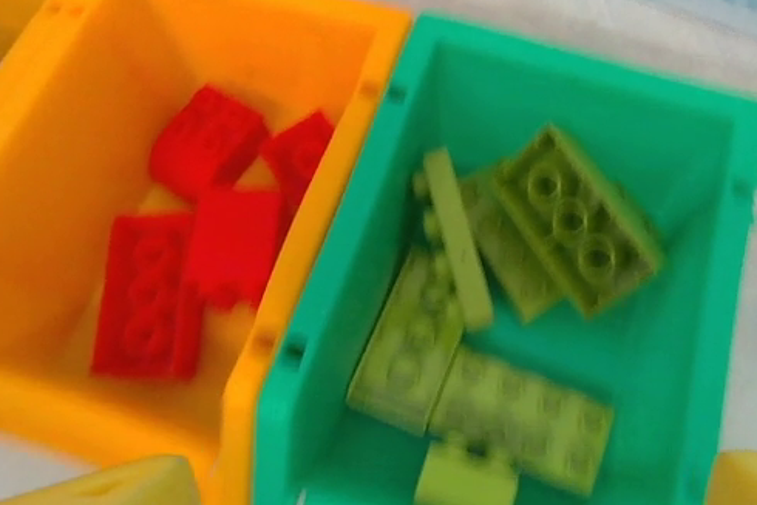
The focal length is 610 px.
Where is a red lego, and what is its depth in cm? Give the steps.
Pixel: (206, 147)
Endpoints: (176, 192), (237, 101)
Apparent size = √((237 − 176)² + (192 − 101)²) = 110 px
Physical size ≈ 4.7 cm
Depth = focal length × physical size / apparent size = 610 × 4.7 / 110 = 26.1 cm
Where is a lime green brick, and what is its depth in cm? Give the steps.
Pixel: (498, 405)
Endpoints: (443, 385), (604, 454)
Apparent size = √((604 − 443)² + (454 − 385)²) = 175 px
Physical size ≈ 6.4 cm
Depth = focal length × physical size / apparent size = 610 × 6.4 / 175 = 22.3 cm
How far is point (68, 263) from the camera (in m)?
0.238
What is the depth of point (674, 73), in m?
0.291
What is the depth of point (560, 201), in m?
0.213
